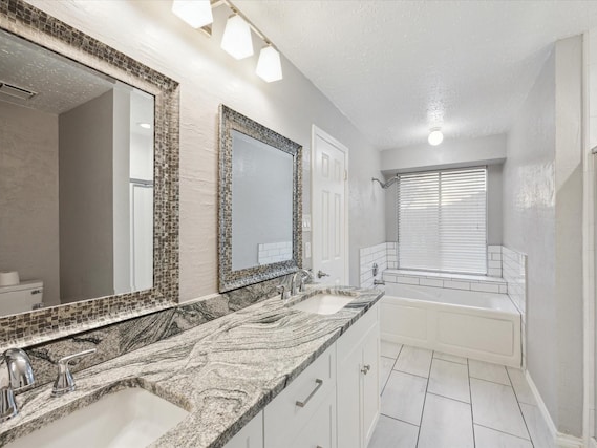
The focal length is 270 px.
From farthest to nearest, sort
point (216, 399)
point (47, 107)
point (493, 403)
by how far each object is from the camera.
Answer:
point (493, 403) > point (47, 107) > point (216, 399)

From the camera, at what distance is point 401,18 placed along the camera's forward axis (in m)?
1.44

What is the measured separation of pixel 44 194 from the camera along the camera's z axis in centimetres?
78

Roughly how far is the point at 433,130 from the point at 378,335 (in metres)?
2.50

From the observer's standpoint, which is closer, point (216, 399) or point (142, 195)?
point (216, 399)

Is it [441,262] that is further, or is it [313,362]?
[441,262]

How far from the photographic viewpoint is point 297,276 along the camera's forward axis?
5.64ft

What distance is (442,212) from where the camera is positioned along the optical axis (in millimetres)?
3940

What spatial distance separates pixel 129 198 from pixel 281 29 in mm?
1274

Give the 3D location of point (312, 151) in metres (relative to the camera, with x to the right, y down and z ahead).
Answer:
(0.11, -0.56, 2.12)

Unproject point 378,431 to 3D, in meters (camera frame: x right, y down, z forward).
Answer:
(0.52, 1.34, 1.75)

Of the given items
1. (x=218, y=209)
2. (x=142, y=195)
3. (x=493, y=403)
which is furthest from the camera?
(x=493, y=403)

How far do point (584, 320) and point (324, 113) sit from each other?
2.23 metres

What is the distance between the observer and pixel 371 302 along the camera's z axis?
1.53 m

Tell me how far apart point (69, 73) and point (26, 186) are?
358 mm

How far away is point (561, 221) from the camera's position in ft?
5.19

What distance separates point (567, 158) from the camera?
1573 mm

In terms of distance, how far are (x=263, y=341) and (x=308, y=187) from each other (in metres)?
1.29

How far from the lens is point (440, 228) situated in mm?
3957

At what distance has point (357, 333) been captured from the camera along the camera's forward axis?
4.55ft

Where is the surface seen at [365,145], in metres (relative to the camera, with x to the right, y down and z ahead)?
(0.85, -0.99, 3.41)

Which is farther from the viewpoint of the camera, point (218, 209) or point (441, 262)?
point (441, 262)

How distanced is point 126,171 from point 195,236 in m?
0.37
